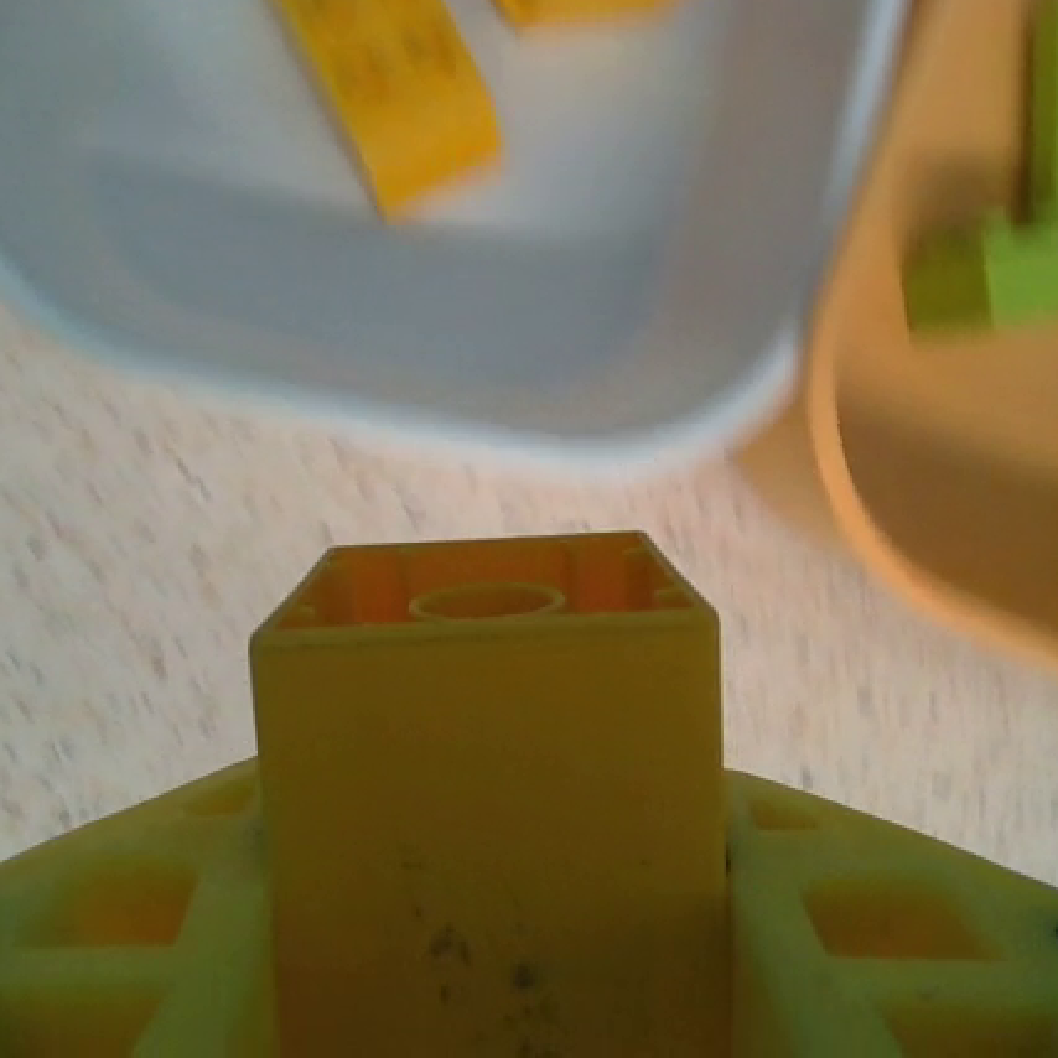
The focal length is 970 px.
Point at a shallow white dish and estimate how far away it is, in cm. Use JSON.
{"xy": [598, 303], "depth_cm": 23.6}
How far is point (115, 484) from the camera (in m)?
0.218
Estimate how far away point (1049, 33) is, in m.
0.247
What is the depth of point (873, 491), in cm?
24.9
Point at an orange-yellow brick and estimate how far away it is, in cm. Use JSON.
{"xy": [360, 6], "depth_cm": 20.4}
